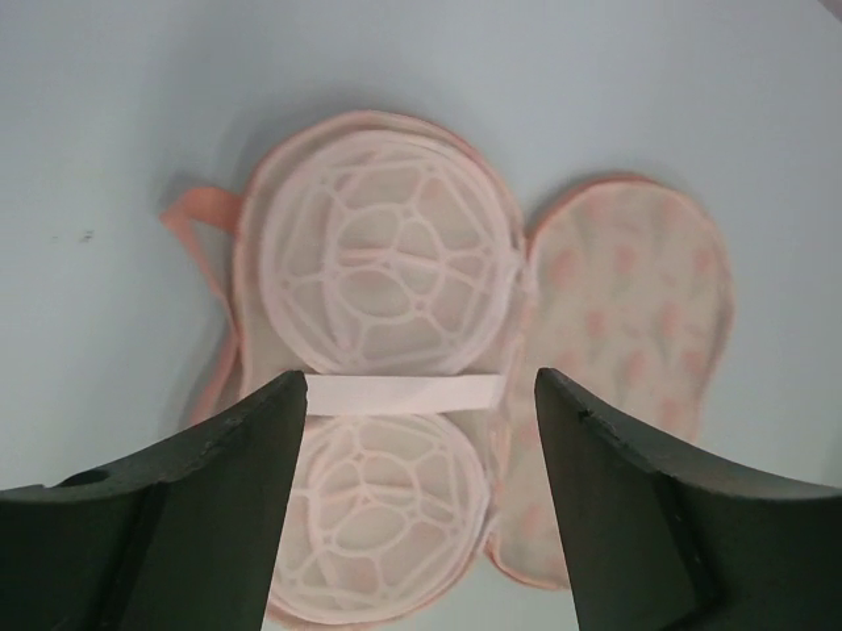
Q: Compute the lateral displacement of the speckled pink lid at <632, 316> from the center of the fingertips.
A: right: 15.7 cm
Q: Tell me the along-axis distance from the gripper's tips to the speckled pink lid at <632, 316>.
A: approx. 16.0 cm
